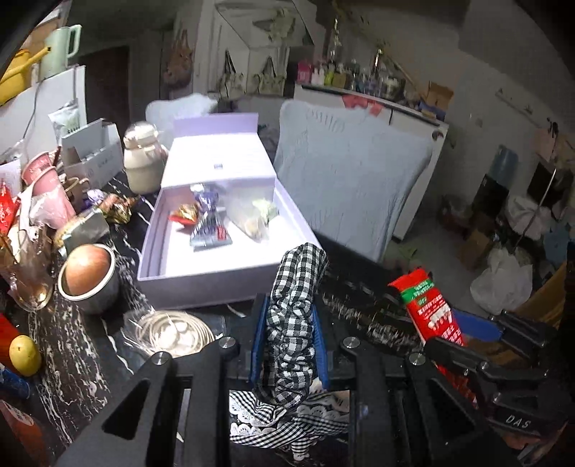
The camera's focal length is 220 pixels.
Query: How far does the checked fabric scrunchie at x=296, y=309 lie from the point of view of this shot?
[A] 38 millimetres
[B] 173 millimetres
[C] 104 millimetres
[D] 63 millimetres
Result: C
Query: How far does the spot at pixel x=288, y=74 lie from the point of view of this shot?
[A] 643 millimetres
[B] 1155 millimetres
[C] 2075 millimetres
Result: C
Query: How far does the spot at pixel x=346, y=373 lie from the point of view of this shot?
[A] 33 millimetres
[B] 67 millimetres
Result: B
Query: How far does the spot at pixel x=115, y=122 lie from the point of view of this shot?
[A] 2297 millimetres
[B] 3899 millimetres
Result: A
